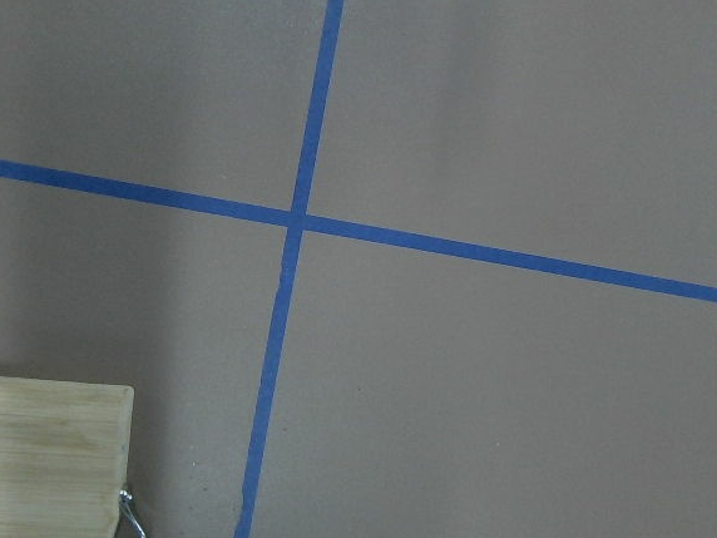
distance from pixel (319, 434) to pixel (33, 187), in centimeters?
23.4

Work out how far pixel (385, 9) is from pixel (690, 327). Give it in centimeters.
30.7

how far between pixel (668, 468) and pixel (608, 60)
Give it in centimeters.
29.4

